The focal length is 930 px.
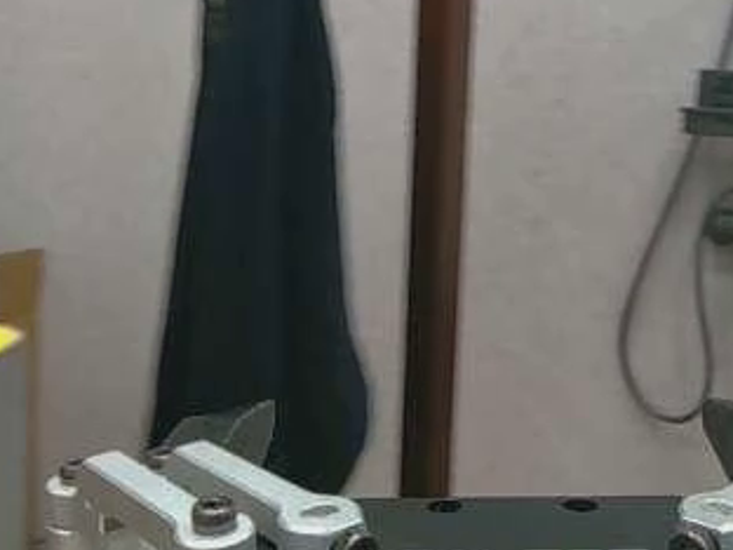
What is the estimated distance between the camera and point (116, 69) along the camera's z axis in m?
1.912

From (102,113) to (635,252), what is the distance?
1.119 meters

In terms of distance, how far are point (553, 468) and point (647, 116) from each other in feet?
2.080

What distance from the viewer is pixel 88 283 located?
79.16 inches

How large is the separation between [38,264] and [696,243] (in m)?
1.355

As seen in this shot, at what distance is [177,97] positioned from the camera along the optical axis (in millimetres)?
1855

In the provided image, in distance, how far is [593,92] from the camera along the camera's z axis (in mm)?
1512

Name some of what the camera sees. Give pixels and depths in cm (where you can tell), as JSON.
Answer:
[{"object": "rack post", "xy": [445, 52], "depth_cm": 75.7}, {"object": "garment", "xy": [252, 146]}]

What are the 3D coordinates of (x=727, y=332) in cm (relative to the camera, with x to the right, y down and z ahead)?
(58.8, 9.4, 147.6)

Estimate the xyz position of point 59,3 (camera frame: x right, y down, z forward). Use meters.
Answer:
(-0.640, -0.570, 1.951)

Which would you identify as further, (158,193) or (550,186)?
(158,193)

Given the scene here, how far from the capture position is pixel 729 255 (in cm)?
145.3

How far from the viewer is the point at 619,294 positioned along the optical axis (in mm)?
1542

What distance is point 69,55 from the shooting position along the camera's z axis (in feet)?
6.418

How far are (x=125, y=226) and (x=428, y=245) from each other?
4.232 ft

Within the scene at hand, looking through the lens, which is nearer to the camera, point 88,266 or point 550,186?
point 550,186

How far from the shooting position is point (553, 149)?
1554mm
